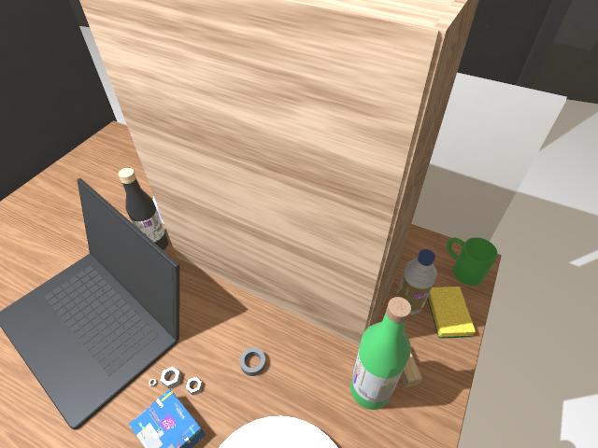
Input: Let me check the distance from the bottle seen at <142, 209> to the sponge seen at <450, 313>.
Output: 688mm.
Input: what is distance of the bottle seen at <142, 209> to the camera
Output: 878mm.
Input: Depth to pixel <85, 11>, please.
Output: 556mm.
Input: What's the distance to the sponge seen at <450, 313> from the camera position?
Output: 843mm.
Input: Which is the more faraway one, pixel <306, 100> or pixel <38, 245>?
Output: Pixel <38, 245>.
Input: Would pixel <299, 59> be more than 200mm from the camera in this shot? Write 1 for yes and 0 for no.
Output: 1
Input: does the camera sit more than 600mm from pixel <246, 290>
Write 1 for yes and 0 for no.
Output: 1
